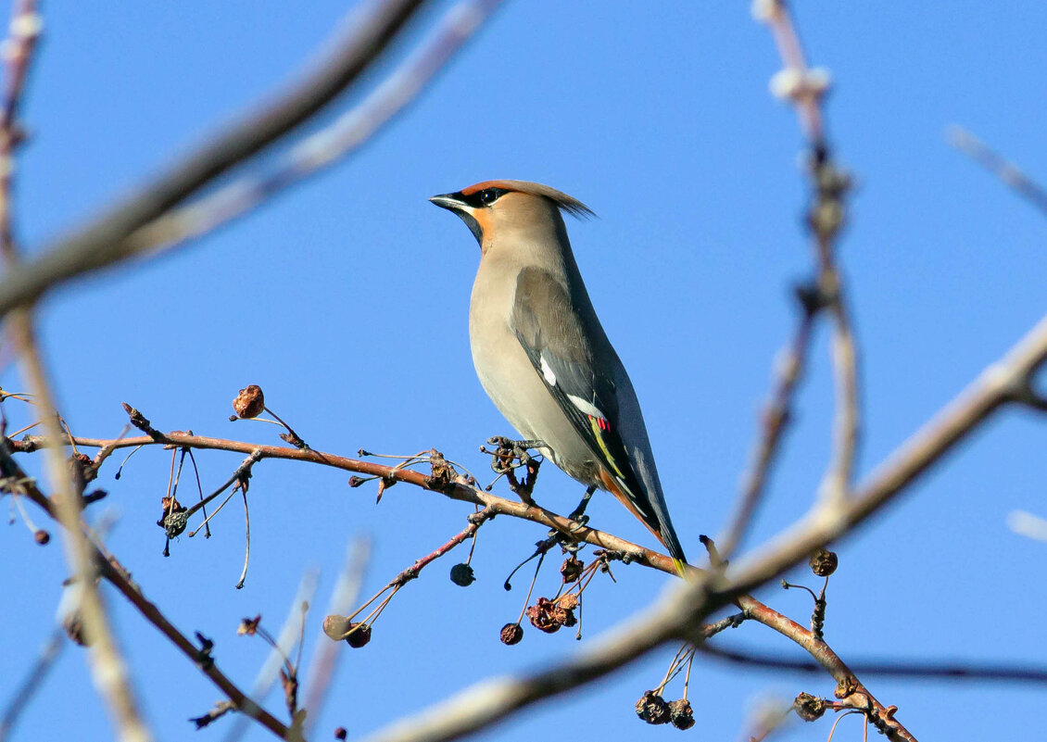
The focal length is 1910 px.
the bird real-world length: 173 millimeters.
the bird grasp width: 52 millimeters.
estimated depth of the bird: 746 millimeters.
